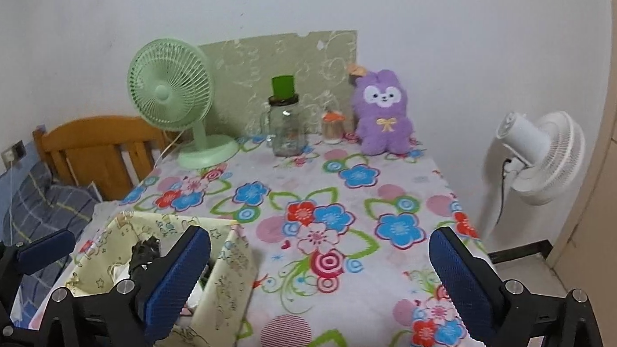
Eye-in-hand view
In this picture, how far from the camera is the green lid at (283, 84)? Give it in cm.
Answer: about 59.1 cm
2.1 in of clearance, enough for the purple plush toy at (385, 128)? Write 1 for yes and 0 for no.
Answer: 0
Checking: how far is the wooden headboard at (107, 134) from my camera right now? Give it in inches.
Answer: about 30.1 in
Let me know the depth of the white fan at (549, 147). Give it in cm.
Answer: about 53.8 cm
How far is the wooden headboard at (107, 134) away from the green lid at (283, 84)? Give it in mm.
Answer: about 716 mm
